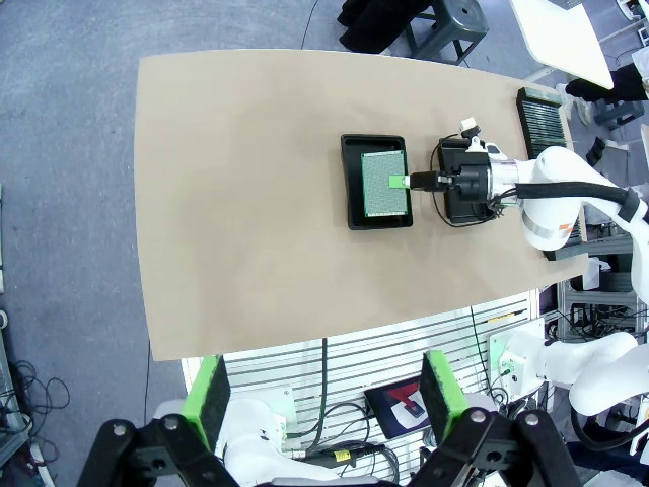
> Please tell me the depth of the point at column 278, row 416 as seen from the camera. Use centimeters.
Approximately 77.8 cm.
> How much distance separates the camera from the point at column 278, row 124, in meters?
Roughly 0.681 m.
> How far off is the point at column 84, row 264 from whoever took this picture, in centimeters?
Looks like 131.1 cm.
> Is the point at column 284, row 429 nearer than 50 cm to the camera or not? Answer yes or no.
No.
